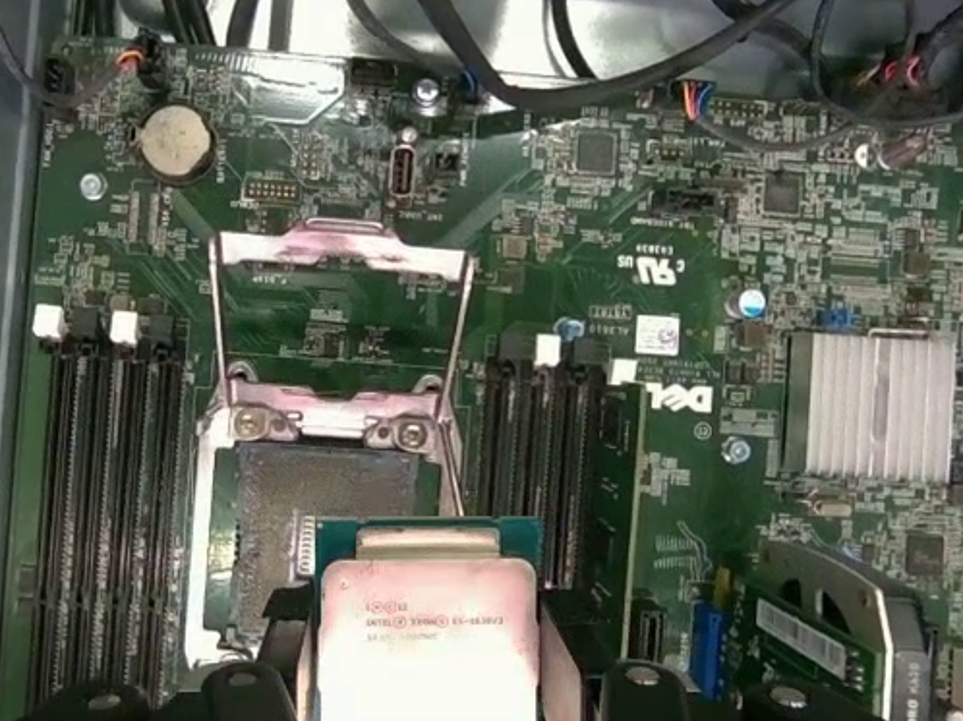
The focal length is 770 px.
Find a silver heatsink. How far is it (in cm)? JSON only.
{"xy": [871, 397], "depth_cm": 22.2}
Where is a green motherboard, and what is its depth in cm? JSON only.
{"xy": [615, 229], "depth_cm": 22.9}
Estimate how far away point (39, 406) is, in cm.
21.9
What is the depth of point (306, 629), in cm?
13.0
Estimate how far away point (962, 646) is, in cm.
23.1
